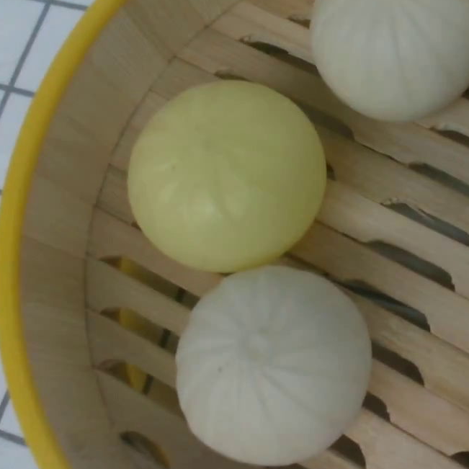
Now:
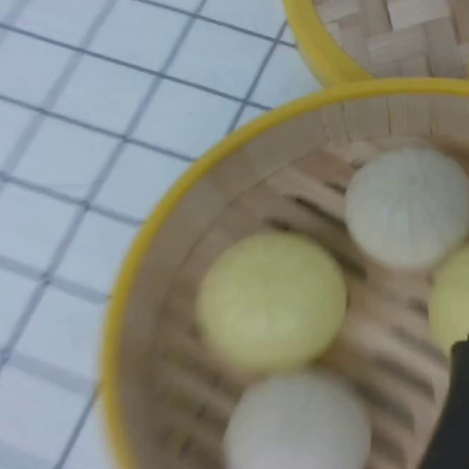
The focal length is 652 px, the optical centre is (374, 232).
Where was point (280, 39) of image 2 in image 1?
out of view
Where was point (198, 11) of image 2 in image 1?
out of view
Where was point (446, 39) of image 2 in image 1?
out of view
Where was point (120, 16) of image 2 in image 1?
out of view
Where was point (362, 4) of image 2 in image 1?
out of view
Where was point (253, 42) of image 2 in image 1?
out of view
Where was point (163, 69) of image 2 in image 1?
out of view
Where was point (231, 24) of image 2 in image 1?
out of view
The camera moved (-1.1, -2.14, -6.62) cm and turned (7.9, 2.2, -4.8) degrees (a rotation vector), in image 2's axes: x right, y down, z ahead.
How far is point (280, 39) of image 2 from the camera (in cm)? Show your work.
In image 1: out of view, so can't triangulate
Depth ≈ 36.7 cm
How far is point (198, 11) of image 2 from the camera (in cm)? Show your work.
In image 1: out of view, so can't triangulate
Depth ≈ 38.3 cm
